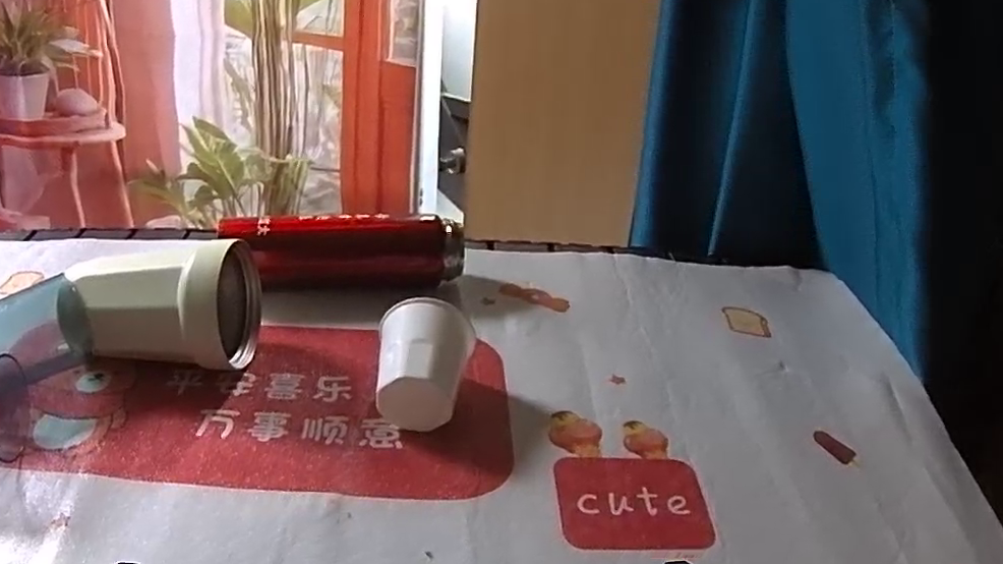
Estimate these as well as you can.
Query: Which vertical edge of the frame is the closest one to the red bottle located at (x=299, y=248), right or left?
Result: left
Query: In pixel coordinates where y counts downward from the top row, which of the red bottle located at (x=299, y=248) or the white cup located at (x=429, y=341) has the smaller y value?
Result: the red bottle
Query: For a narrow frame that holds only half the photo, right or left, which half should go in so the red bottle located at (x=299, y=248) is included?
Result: left
